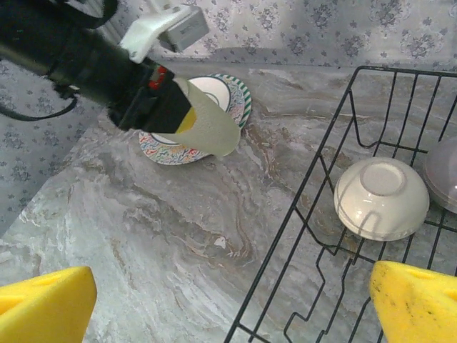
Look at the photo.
(1) To centre the bowl at (x=381, y=201), which direction would be productive to pan, left or right?
Solution: Right.
(2) In photo terms, if a rope tied to the bowl at (x=381, y=201) is pulled leftwards, does the bowl at (x=381, y=201) move away from the centre or toward the centre?
Solution: Toward the centre.
